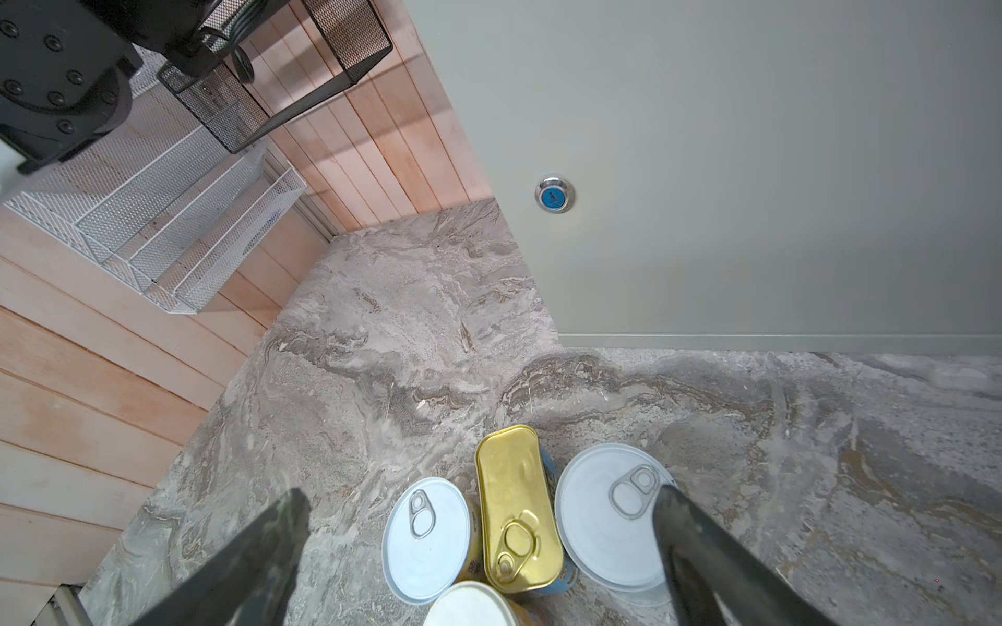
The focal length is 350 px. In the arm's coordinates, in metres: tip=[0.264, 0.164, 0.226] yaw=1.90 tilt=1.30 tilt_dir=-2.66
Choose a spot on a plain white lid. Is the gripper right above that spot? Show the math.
Plain white lid: pixel (610, 544)
Spot straight below the gripper: (602, 594)
Error right in the picture ~ 0.010 m
Error up in the picture ~ 0.021 m
Picture right, in the arm's axes = (cos(yaw), sin(yaw)) = (cos(1.90), sin(1.90)) = (-0.323, 0.946)
Picture up, in the arm's axes = (-sin(yaw), cos(yaw)) = (-0.946, -0.323)
Move = error right * picture right + error up * picture up = 0.010 * (-0.323, 0.946) + 0.021 * (-0.946, -0.323) = (-0.023, 0.003) m
Goal = tip + move = (0.264, 0.164) + (-0.023, 0.003) = (0.241, 0.167) m
Distance to move = sqrt((-0.023)**2 + 0.003**2) = 0.023 m
Lined up (within 0.02 m)? 0.023 >= 0.02, so no
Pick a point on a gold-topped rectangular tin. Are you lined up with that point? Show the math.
Gold-topped rectangular tin: pixel (523, 549)
Spot straight below the gripper: (602, 594)
Error right in the picture ~ -0.048 m
Error up in the picture ~ 0.027 m
Picture right, in the arm's axes = (cos(yaw), sin(yaw)) = (cos(1.90), sin(1.90)) = (-0.323, 0.946)
Picture up, in the arm's axes = (-sin(yaw), cos(yaw)) = (-0.946, -0.323)
Move = error right * picture right + error up * picture up = -0.048 * (-0.323, 0.946) + 0.027 * (-0.946, -0.323) = (-0.010, -0.054) m
Goal = tip + move = (0.264, 0.164) + (-0.010, -0.054) = (0.254, 0.110) m
Distance to move = sqrt((-0.010)**2 + (-0.054)**2) = 0.055 m
Lined up (within 0.02 m)? 0.055 >= 0.02, so no
